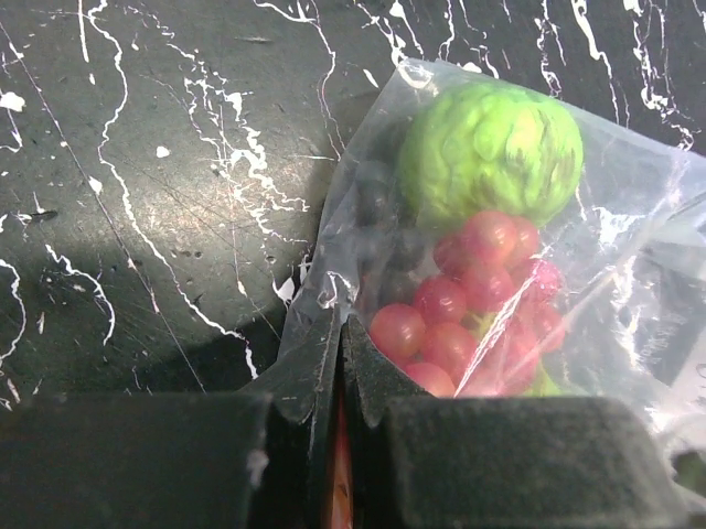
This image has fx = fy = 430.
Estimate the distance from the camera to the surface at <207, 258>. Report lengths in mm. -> Somewhere near 173 millimeters.
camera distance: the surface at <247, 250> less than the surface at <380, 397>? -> no
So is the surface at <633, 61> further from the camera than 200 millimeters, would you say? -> yes
